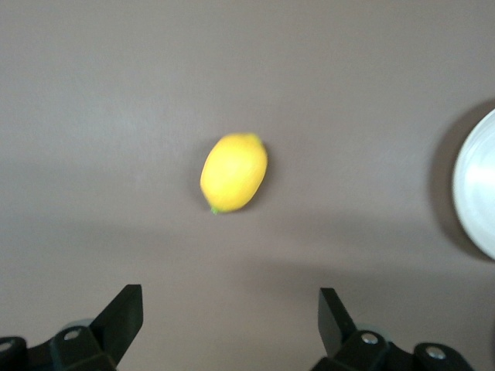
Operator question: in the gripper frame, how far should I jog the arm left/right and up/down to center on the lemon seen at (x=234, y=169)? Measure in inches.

left by 0.2, then up by 2.7

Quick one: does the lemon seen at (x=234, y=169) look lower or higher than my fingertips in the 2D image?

higher

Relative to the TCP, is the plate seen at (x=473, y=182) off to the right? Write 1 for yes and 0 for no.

1

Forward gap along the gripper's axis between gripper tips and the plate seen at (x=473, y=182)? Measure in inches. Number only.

7.1

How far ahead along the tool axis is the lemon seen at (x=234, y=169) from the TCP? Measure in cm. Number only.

13.3

